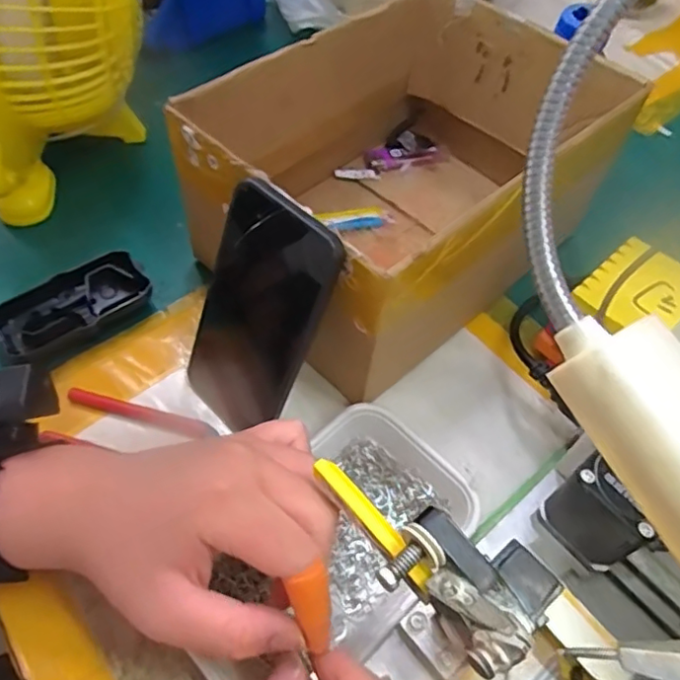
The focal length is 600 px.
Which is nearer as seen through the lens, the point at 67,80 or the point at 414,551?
the point at 414,551

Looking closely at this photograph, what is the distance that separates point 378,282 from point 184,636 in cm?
18.5

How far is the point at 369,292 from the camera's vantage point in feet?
1.029

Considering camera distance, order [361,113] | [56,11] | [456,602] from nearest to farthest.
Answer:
1. [456,602]
2. [56,11]
3. [361,113]

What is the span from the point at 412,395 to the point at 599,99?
25.4cm

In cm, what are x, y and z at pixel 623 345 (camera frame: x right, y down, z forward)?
(5.3, 0.1, 11.5)

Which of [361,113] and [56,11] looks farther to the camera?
[361,113]

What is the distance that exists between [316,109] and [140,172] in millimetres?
192

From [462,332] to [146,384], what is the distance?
235 mm

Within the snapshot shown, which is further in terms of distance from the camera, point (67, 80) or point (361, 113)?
point (361, 113)

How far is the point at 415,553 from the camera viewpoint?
0.783ft

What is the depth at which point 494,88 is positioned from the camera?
0.487 metres

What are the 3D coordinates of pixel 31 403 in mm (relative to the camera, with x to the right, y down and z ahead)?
(-165, 34, 311)

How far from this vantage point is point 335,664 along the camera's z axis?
268mm

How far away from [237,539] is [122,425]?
0.580 ft

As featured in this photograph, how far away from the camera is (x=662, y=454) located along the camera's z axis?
4.36 inches

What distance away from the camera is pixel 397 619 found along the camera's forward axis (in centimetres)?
32.0

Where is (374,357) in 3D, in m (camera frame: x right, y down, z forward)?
(0.020, 0.010, 0.360)

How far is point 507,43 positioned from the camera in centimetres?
45.7

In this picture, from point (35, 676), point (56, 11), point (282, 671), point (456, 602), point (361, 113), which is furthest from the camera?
point (361, 113)

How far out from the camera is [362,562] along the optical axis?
35.2cm

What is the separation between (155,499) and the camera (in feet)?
0.868

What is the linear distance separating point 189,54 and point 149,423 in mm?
484
